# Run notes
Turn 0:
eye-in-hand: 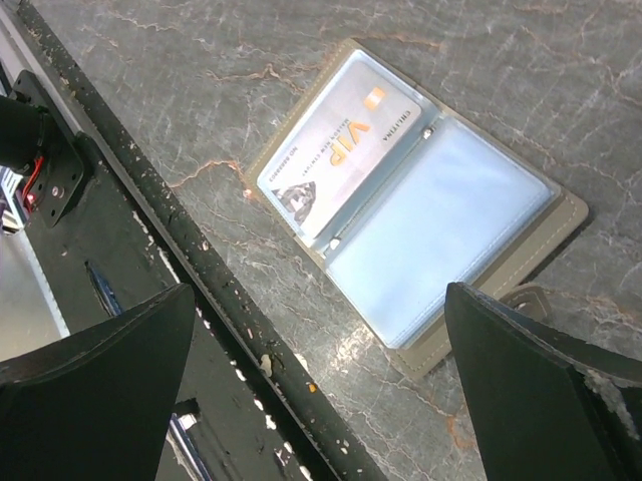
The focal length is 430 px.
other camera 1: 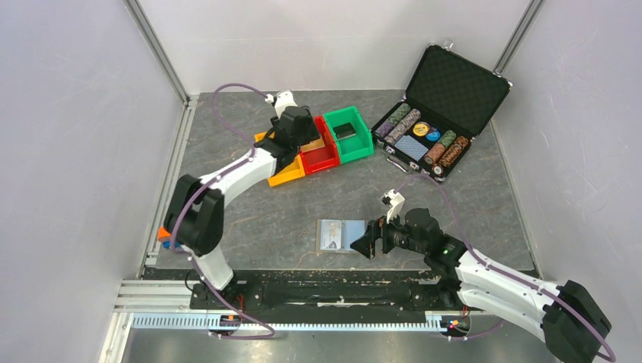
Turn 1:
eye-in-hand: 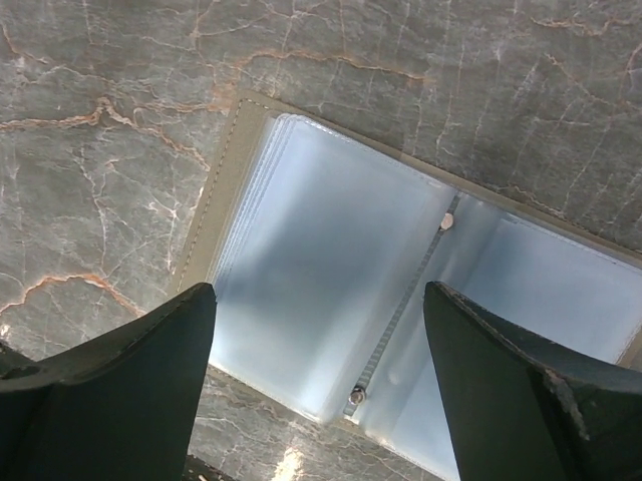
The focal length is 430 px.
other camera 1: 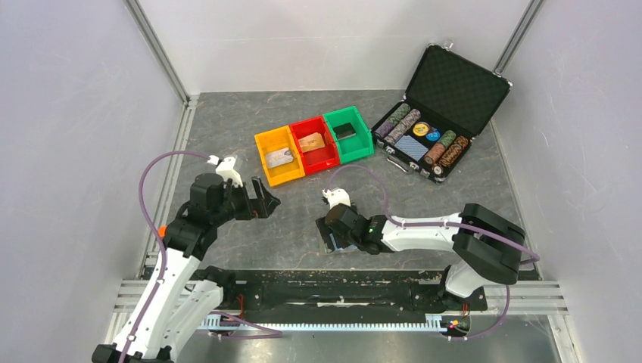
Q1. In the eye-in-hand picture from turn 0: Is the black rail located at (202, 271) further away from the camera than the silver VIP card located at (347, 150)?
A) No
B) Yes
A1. B

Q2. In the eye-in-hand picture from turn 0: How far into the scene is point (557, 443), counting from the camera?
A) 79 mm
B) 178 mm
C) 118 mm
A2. A

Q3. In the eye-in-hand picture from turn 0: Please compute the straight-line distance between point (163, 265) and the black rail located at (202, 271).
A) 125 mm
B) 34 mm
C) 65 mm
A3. B

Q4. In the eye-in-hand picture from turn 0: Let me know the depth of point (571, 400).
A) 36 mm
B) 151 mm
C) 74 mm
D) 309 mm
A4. C

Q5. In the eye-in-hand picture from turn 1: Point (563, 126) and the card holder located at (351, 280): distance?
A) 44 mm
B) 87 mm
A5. B

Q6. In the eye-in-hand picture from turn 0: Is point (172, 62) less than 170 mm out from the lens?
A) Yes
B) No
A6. B

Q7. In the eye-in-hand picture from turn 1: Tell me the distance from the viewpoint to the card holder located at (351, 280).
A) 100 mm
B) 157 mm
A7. B

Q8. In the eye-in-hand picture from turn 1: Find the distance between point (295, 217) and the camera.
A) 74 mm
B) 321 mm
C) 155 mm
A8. C

